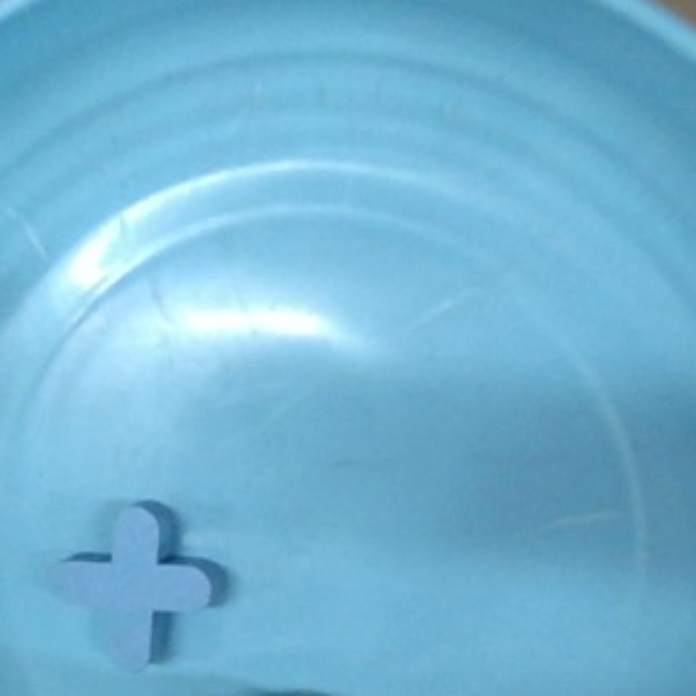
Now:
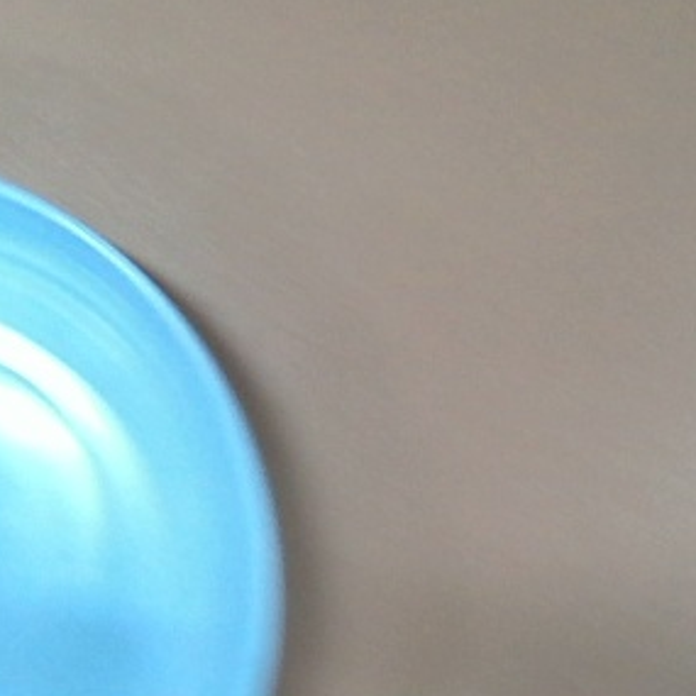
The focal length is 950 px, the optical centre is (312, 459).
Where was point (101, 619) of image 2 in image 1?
[621, 582]
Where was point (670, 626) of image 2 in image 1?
out of view
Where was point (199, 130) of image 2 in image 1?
out of view
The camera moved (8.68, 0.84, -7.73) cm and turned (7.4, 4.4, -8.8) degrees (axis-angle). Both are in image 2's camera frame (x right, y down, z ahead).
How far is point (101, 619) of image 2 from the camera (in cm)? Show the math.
In image 1: (621, 582)
Lens distortion: small
With the camera's turn undone = (621, 582) rotated by (-7.4, -4.4, 8.8) degrees = (518, 746)
Parallax in x = 518 - 101 = 417 px
Pixels from centre = 518 - 312 = 206 px
Depth = (focal length * move right - pixels from centre * move ahead) / parallax = (950 * 8.68 - 206 * (-7.73)) / 417 = (8246 - (-1592.38)) / 417 = 9838.38 / 417 = 23.6 cm
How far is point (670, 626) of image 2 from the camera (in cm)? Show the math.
In image 1: out of view, so can't triangulate
Depth by eye: about 22.9 cm
